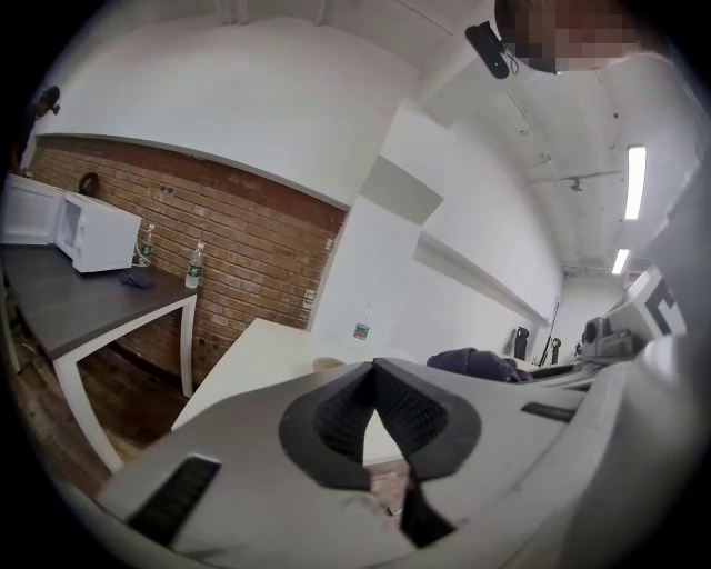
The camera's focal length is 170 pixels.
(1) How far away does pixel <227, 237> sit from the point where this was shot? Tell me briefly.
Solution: The depth at pixel <227, 237> is 69.1 centimeters.
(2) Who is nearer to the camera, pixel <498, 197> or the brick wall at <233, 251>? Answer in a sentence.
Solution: Pixel <498, 197> and the brick wall at <233, 251> differ in depth, and the closer of them is the brick wall at <233, 251>.
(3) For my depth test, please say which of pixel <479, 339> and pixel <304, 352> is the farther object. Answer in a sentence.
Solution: Of the two, pixel <479, 339> and pixel <304, 352>, the farther is pixel <479, 339>.
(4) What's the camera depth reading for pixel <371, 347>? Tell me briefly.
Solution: Pixel <371, 347> lies at roughly 85.9 centimeters from the camera.
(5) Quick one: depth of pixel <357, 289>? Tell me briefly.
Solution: Pixel <357, 289> is at a depth of 80.6 centimeters.
